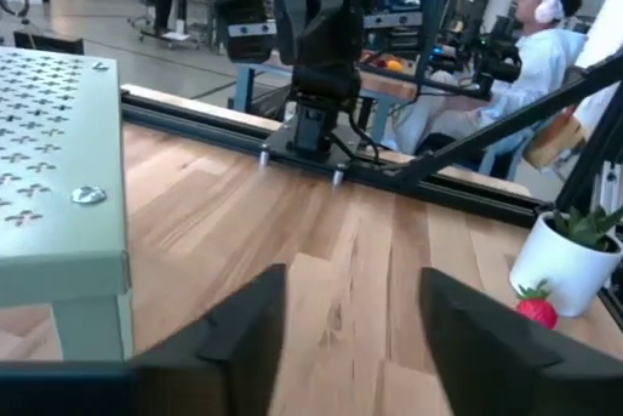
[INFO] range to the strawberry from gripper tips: 31.2 cm
